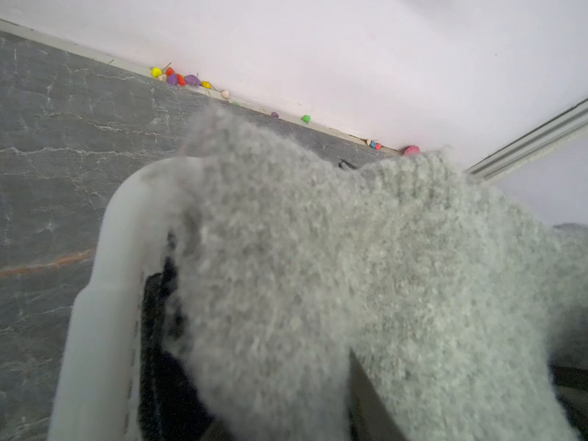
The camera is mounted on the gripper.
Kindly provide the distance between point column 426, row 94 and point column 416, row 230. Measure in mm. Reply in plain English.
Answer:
The distance of point column 426, row 94 from point column 416, row 230 is about 374mm.
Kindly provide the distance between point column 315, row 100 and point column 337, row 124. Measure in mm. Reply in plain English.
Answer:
The distance of point column 315, row 100 from point column 337, row 124 is about 62mm.
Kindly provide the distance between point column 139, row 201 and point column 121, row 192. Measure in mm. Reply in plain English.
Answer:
The distance of point column 139, row 201 from point column 121, row 192 is about 9mm.
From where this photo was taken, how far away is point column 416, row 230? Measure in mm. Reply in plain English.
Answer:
Along the camera's viewing axis, point column 416, row 230 is 90mm out.
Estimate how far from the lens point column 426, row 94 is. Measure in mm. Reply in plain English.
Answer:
The depth of point column 426, row 94 is 374mm.
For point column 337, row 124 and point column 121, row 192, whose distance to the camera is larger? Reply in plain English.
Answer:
Out of point column 337, row 124 and point column 121, row 192, the one further from the camera is point column 337, row 124.
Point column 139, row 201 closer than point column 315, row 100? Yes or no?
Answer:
yes
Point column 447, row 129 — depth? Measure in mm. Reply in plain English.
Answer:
The distance from the camera to point column 447, row 129 is 448mm.
